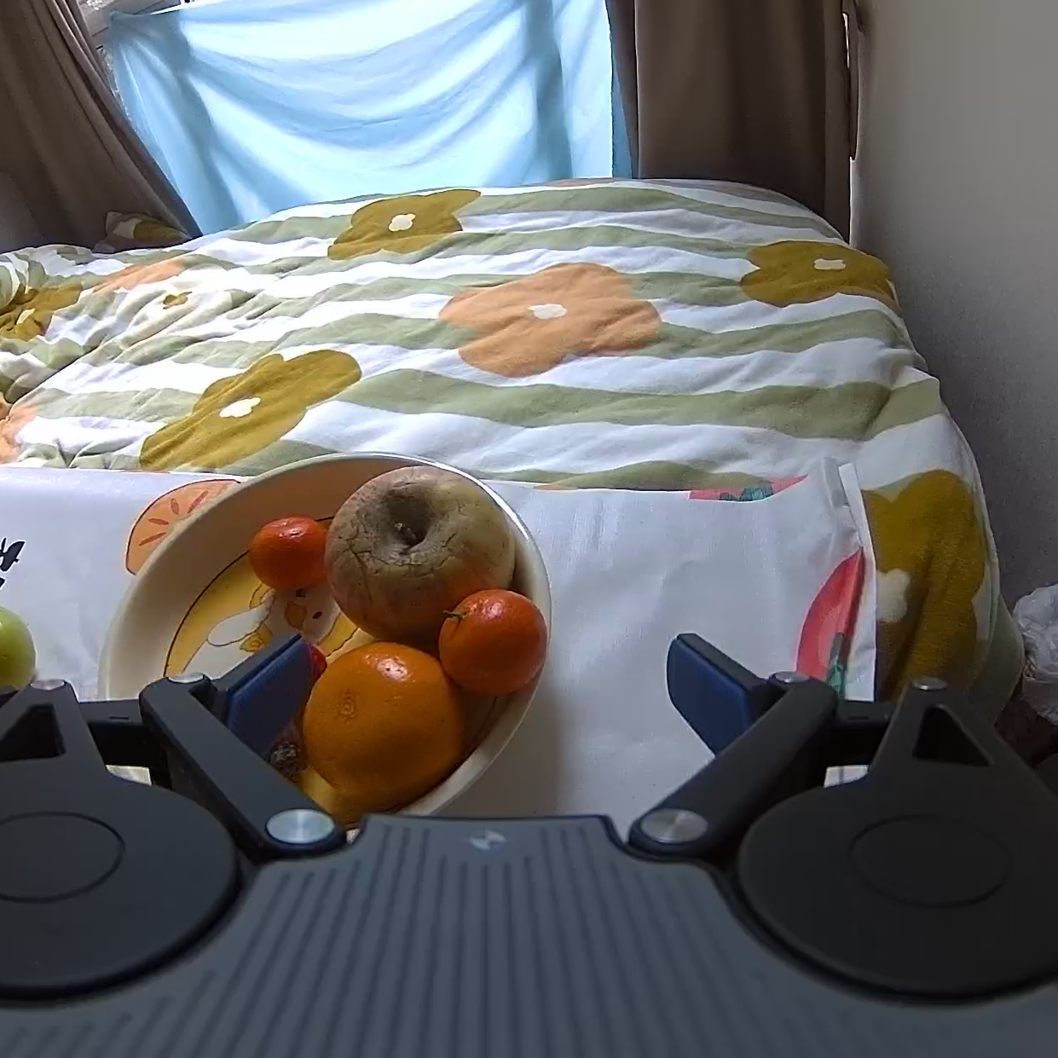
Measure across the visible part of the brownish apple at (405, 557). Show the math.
Real span: about 6.9 cm
Opposite edges: (340, 609), (488, 494)
Span in the image = sqrt((488 - 340)^2 + (609 - 494)^2) = 187 px
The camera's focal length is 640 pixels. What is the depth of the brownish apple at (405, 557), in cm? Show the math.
Distance from the camera = focal length * real span / span in the image = 640 * 6.9 / 187 = 23.6 cm
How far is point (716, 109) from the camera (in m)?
1.066
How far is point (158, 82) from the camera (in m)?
1.275
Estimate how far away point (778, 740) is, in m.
0.072
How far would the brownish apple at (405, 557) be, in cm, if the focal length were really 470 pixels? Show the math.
Distance from the camera = focal length * real span / span in the image = 470 * 6.9 / 187 = 17.3 cm
